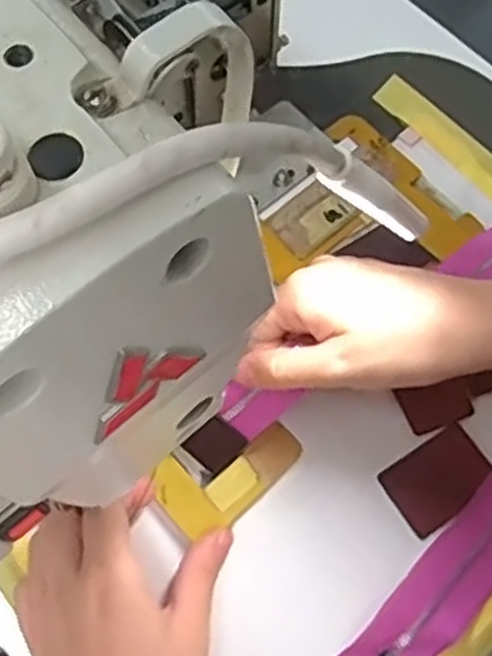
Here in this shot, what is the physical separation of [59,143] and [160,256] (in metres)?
0.036

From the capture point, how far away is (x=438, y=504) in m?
0.410

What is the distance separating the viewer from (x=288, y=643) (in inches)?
15.05

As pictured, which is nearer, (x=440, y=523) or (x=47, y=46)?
(x=47, y=46)

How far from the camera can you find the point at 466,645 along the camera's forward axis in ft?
1.285

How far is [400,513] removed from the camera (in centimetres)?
40.9

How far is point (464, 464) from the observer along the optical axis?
41.7 cm

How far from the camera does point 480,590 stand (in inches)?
15.80

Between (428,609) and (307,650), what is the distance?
6.0 cm

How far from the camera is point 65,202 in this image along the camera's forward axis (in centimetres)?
16.3

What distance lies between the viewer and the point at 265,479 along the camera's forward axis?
408 millimetres

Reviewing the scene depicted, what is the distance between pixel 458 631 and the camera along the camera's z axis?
1.291ft

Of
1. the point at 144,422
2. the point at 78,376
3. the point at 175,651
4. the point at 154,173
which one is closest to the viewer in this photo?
the point at 154,173

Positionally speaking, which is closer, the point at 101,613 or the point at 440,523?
the point at 101,613

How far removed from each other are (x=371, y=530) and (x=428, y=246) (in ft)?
0.500

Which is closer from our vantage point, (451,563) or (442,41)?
(451,563)

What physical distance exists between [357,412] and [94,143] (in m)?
0.274

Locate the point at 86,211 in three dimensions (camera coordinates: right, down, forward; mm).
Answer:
(-34, -25, 166)

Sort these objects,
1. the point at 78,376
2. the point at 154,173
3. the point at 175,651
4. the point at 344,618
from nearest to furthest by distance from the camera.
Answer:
the point at 154,173 → the point at 78,376 → the point at 175,651 → the point at 344,618

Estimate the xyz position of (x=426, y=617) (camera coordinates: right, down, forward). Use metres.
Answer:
(0.082, 0.131, 0.393)

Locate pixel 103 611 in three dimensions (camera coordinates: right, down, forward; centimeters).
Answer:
(-5.8, 11.1, 33.3)

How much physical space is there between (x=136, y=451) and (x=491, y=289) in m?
0.173

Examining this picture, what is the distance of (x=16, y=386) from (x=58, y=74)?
0.075 metres
